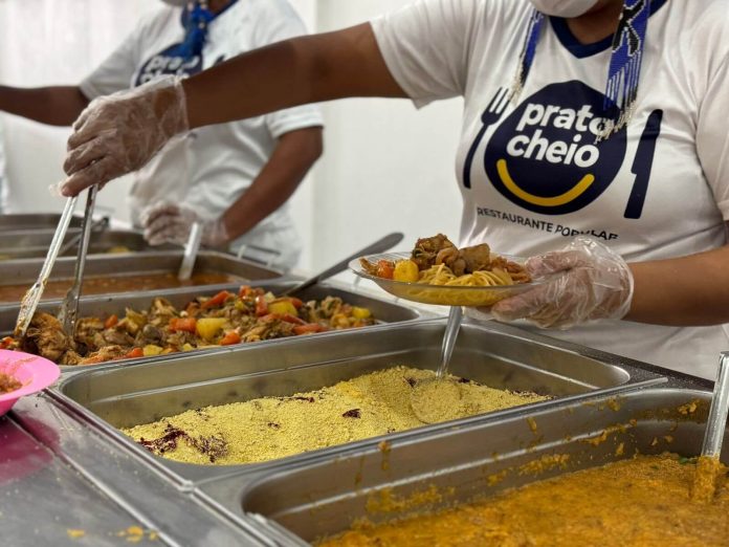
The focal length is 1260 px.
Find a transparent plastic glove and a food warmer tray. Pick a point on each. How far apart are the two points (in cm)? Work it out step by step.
Transparent plastic glove: pixel (573, 287), depth ≈ 120.7 cm
Food warmer tray: pixel (326, 369), depth ≈ 132.0 cm
Gap in the image plane ≈ 25.5 cm
Depth gap = 132.0 - 120.7 = 11.3 cm
Total distance = √(gap in the image plane² + depth gap²) = √(25.5² + 11.3²) = 27.9 cm
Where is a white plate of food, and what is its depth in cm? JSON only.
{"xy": [446, 274], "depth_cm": 118.8}
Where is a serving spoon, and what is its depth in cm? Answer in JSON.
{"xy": [713, 436], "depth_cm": 110.7}
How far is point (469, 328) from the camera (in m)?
1.39
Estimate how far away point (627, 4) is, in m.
1.33
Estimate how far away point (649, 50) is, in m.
1.32
